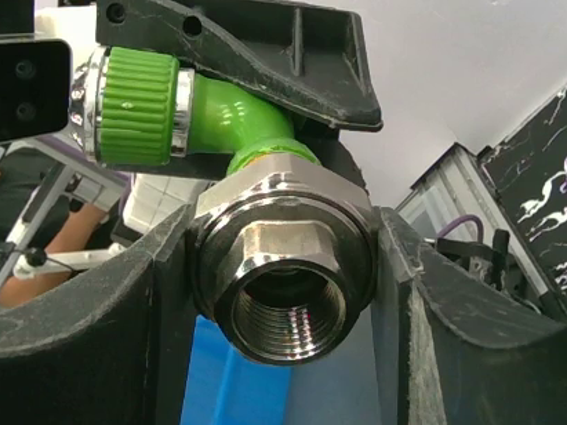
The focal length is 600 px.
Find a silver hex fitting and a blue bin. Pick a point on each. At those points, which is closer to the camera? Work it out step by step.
Silver hex fitting: at (284, 220), depth ≈ 11.9 cm
Blue bin: at (236, 388), depth ≈ 79.4 cm
Compare the depths: 11.9 < 79.4
Closer to the camera: silver hex fitting
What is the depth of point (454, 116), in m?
0.825
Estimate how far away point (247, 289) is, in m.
0.124
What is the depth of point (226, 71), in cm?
21.1
